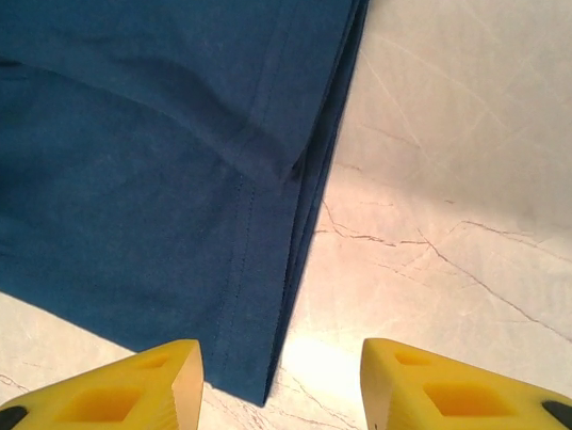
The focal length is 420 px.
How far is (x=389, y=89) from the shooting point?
158 millimetres

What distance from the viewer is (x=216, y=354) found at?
7.34 inches

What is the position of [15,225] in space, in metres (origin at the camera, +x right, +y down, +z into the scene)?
(-0.142, 0.006, 0.215)

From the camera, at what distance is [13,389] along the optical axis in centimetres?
23.6

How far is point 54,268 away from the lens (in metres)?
0.21

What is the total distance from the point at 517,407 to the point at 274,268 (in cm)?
11.7

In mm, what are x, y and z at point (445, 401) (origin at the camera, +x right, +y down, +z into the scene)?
(27, 32, 72)

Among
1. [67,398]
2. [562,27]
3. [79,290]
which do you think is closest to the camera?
[67,398]

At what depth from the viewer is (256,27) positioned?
163 millimetres

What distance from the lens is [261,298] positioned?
0.18m

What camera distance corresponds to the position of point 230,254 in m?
0.18

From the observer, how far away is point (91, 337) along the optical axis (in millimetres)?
215

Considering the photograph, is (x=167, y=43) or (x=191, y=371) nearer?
(x=191, y=371)

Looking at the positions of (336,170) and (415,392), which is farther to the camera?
(336,170)

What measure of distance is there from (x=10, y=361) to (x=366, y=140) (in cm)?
23.1

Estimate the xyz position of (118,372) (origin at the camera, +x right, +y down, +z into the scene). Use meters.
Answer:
(-0.030, 0.028, 0.074)

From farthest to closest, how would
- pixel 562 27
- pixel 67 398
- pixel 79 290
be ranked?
1. pixel 79 290
2. pixel 562 27
3. pixel 67 398

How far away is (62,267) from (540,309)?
212mm

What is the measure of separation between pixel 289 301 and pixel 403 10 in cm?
12.2

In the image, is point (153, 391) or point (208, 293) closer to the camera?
point (153, 391)

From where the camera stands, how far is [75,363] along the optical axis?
0.22m

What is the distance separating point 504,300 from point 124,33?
189 millimetres
